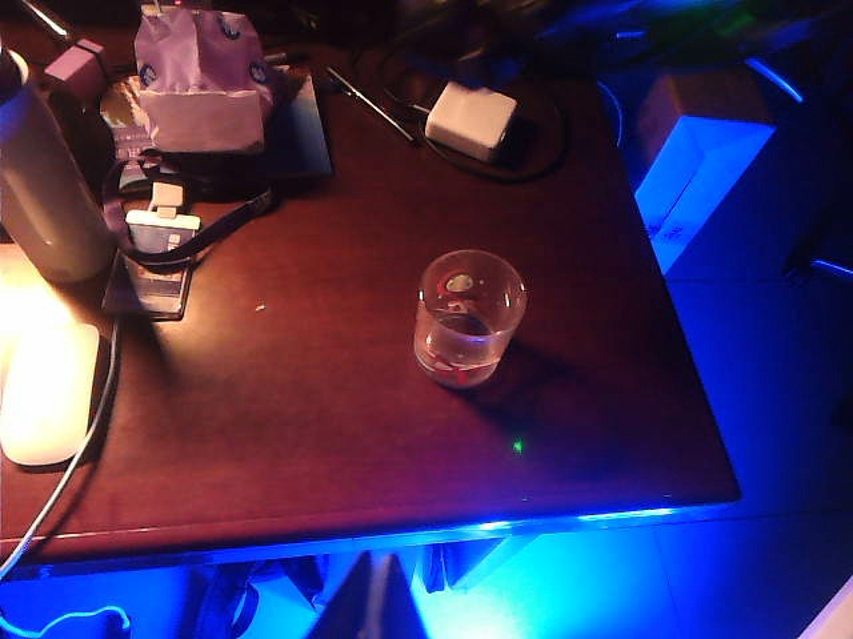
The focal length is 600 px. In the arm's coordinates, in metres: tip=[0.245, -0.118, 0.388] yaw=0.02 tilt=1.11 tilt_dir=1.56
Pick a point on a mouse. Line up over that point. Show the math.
Mouse: pixel (47, 392)
Where the gripper would land: below the picture
Gap right in the picture ≈ -0.256 m
Gap up in the picture ≈ 0.181 m
Picture right, in the arm's axes = (cos(yaw), sin(yaw)) = (cos(0.02), sin(0.02)) = (1.000, 0.020)
Picture up, in the arm's axes = (-sin(yaw), cos(yaw)) = (-0.020, 1.000)
Move = gap right × picture right + gap up × picture up = -0.256 × (1.000, 0.020) + 0.181 × (-0.020, 1.000) = (-0.260, 0.176) m
Goal = tip + move = (0.245, -0.118) + (-0.260, 0.176) = (-0.015, 0.058) m
Distance to move = √((-0.260)² + 0.176²) = 0.314 m
Lined up before moving (within 0.02 m)? 0.314 ≥ 0.02, so no
